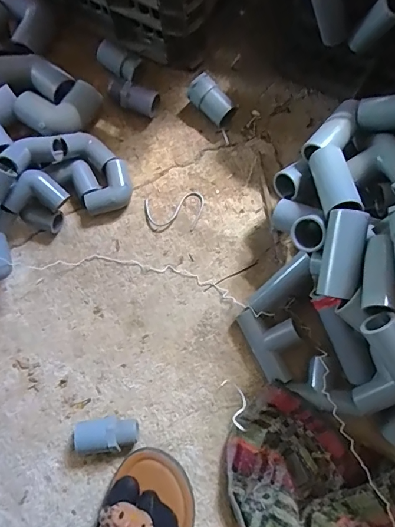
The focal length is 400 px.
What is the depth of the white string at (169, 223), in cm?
49.5
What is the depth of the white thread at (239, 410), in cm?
45.0
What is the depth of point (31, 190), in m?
0.45
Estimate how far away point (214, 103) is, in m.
0.49
